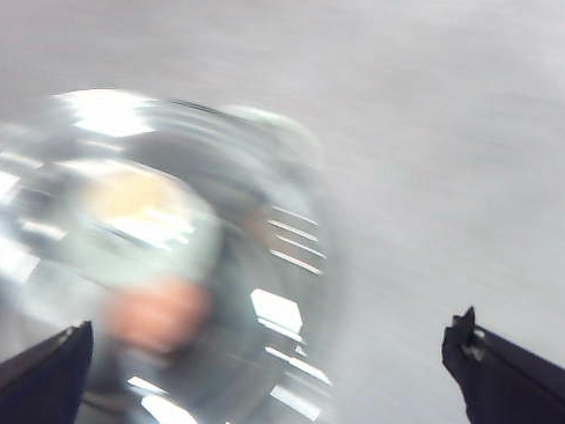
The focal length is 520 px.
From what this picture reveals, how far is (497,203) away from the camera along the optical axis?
0.58 metres

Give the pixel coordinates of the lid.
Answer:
[124,275]

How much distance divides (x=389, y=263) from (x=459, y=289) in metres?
0.07

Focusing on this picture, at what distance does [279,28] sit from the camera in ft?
2.19

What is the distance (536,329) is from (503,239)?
0.10 m

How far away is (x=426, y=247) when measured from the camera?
525mm

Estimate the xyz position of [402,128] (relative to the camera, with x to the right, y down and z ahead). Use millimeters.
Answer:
(137, -96, 610)

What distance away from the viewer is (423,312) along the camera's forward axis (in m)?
0.49

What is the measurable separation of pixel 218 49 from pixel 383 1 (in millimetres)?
267

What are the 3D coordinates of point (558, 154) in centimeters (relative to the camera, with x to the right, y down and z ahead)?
(32.9, -6.8, 64.0)

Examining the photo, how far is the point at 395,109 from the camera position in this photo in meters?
0.62

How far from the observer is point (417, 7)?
0.75 m

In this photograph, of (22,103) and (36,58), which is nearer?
(22,103)

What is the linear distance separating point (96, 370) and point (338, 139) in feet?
1.18

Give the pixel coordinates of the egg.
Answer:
(155, 312)

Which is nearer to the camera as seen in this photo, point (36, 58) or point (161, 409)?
point (161, 409)

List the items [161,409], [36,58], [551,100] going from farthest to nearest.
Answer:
[551,100]
[36,58]
[161,409]

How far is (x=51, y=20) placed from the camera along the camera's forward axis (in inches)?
23.02

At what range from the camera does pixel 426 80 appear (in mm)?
673
